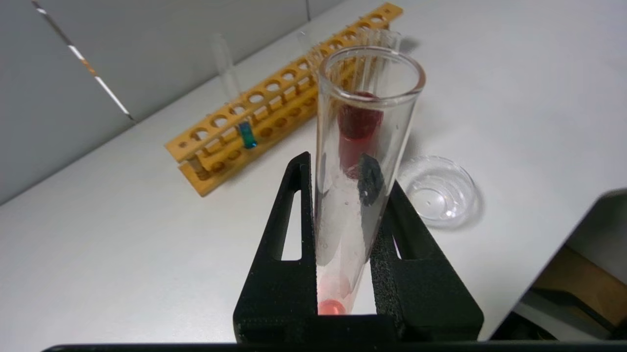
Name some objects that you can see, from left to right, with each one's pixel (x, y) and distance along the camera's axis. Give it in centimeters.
- wooden test tube rack: [212, 150]; 47.5 cm
- clear glass petri dish: [444, 194]; 40.6 cm

